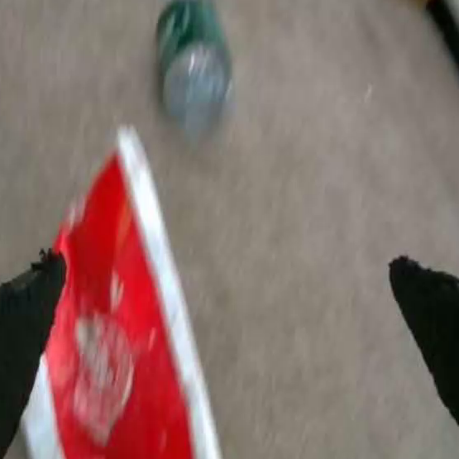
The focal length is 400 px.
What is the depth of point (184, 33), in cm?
32.5
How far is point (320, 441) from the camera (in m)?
0.325
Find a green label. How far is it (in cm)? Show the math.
Location: (188, 21)
Edge pixels: (157, 38), (218, 20)
Size in the image = √((218 − 157)² + (38 − 20)²) = 64 px
Actual size ≈ 5.4 cm
Depth = focal length × actual size / size in the image = 400 × 5.4 / 64 = 33.8 cm
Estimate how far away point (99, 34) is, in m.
0.342
